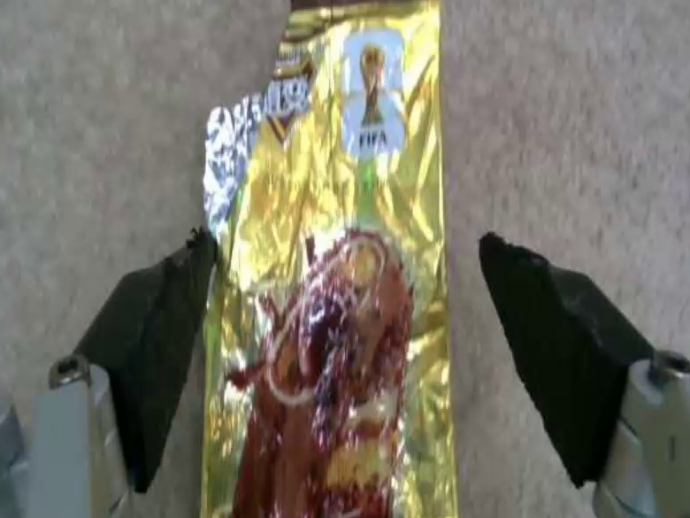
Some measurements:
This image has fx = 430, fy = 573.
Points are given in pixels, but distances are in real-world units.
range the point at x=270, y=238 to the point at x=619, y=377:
9.4cm.
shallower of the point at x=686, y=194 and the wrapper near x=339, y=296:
The wrapper near x=339, y=296.
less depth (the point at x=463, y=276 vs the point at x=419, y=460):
The point at x=419, y=460.
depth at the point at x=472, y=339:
16.0cm.
